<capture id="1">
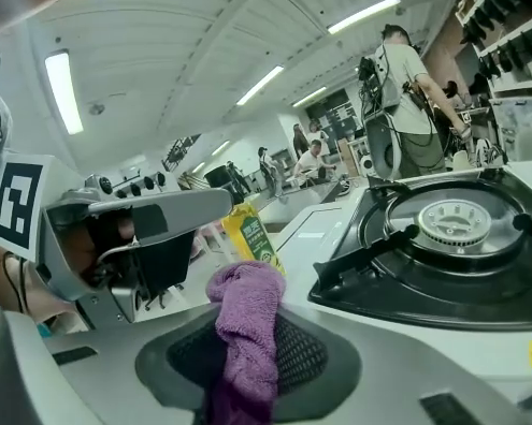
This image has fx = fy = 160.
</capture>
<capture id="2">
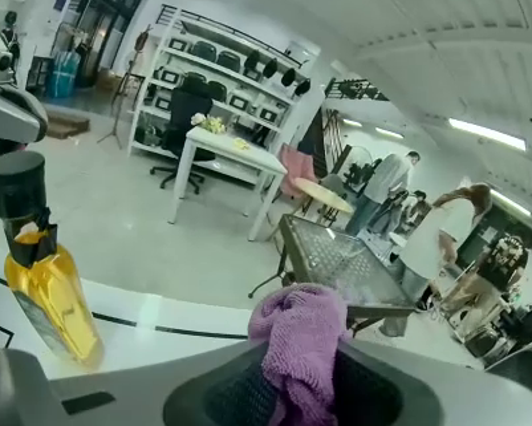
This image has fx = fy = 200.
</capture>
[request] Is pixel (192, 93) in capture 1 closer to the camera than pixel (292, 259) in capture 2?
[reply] No.
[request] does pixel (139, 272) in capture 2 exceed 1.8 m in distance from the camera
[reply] No.
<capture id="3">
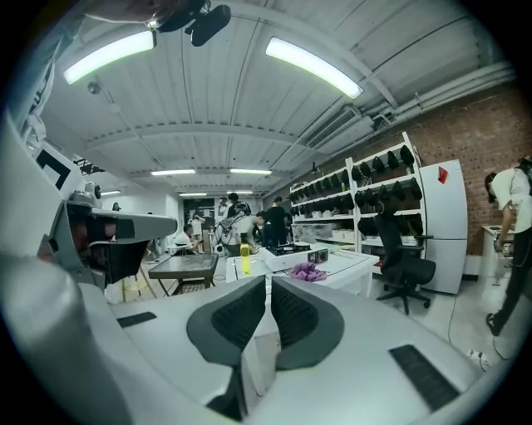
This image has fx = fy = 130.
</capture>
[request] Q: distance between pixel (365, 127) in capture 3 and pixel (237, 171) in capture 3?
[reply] 3.31 m.
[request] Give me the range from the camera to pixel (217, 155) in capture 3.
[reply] 3.19 m.
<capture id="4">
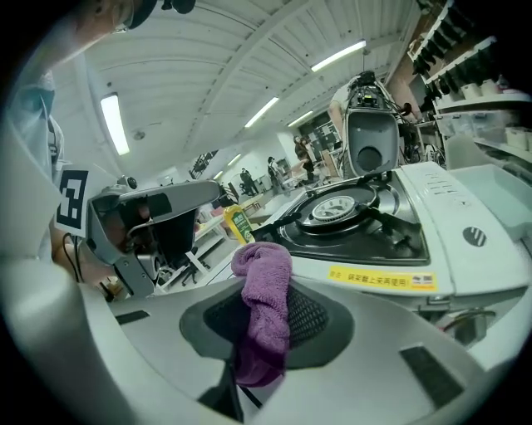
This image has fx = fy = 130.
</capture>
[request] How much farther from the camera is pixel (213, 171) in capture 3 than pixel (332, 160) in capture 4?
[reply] 0.65 m.
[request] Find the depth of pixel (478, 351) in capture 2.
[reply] 1.32 m.
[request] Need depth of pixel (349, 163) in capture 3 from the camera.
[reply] 1.92 m.
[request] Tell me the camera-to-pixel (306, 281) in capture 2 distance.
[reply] 0.68 m.
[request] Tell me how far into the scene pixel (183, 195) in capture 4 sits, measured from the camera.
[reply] 0.11 m.
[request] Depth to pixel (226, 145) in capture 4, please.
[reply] 4.35 m.
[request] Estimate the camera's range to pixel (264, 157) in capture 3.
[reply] 3.72 m.
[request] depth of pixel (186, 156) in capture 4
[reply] 3.33 m.
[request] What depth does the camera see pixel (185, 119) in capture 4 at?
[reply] 2.05 m.
